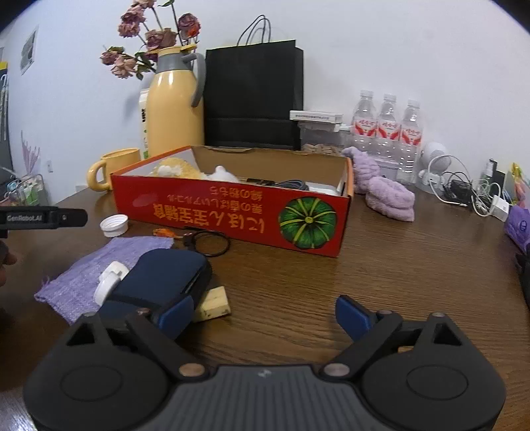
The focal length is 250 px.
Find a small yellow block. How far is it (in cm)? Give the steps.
Pixel: (214, 304)
Edge pixels: (205, 292), (212, 318)
Span in pixels = √((212 − 205)² + (318 − 292)²) = 27 px
Physical span ≈ 2.0 cm
Distance from the camera = focal length × physical span ÷ span in pixels = 250 × 2.0 ÷ 27 = 18.5 cm
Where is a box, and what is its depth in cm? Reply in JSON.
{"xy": [308, 222], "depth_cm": 24.2}
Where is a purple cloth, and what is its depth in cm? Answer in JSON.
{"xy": [69, 293], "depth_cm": 15.7}
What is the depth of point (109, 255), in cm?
22.1
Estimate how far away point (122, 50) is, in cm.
49.0
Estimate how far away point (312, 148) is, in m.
0.52
